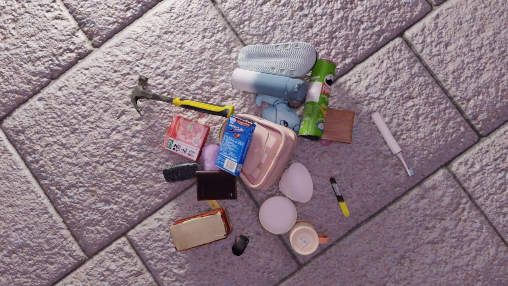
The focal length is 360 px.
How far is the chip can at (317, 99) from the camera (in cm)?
107.0
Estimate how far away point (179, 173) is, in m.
1.098
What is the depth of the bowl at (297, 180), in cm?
107.8
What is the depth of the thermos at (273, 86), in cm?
107.3
